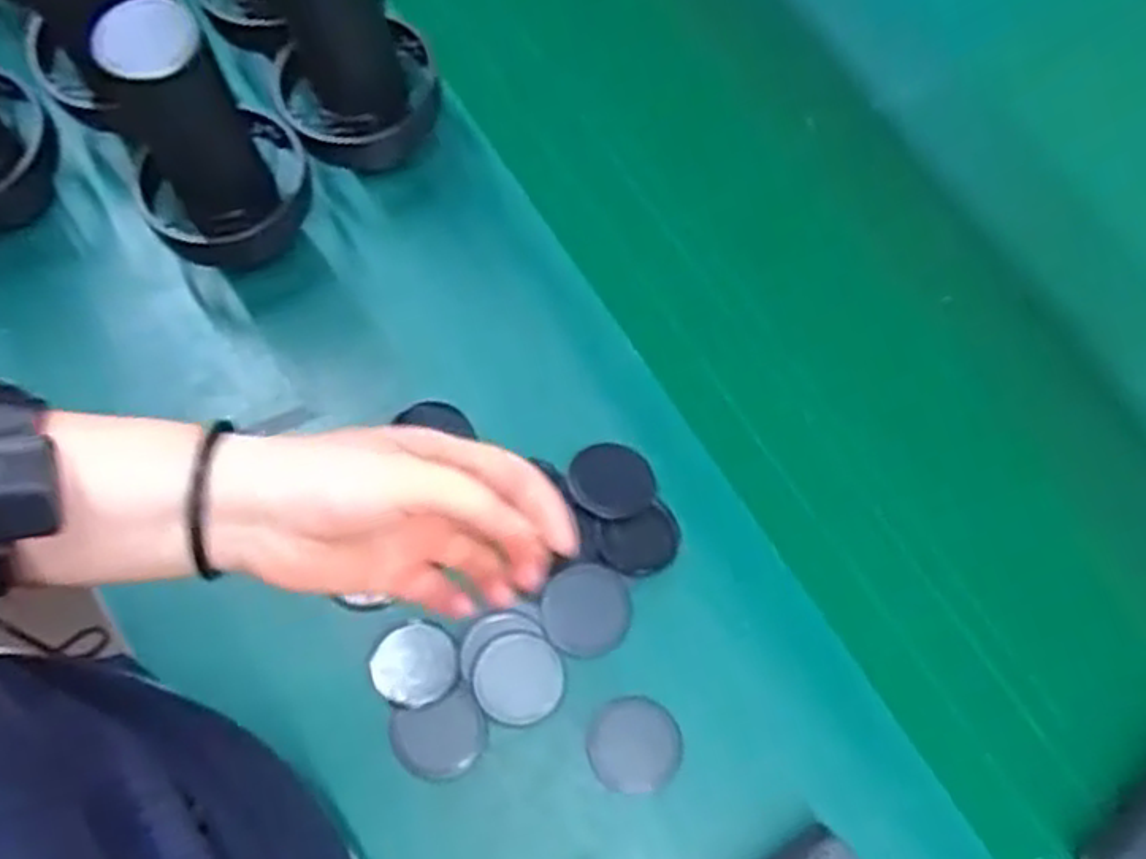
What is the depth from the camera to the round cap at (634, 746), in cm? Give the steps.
Opposite edges: (634, 696), (634, 796)
Real size across the line of sight ≈ 5.5 cm
Apparent size = 796 − 696 = 100 px
Focal length ≈ 1070 px
Distance = focal length × real size / apparent size = 1070 × 5.5 / 100 = 58.9 cm
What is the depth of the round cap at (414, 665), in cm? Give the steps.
Opposite edges: (368, 665), (459, 665)
Real size across the line of sight ≈ 5.0 cm
Apparent size = 459 − 368 = 91 px
Distance = focal length × real size / apparent size = 1070 × 5.0 / 91 = 58.8 cm
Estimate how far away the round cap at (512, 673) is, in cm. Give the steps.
Opposite edges: (517, 631), (517, 728)
Real size across the line of sight ≈ 5.4 cm
Apparent size = 728 − 631 = 97 px
Distance = focal length × real size / apparent size = 1070 × 5.4 / 97 = 59.6 cm
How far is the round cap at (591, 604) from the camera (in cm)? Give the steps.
Opposite edges: (584, 563), (584, 659)
Real size across the line of sight ≈ 5.4 cm
Apparent size = 659 − 563 = 96 px
Distance = focal length × real size / apparent size = 1070 × 5.4 / 96 = 60.2 cm
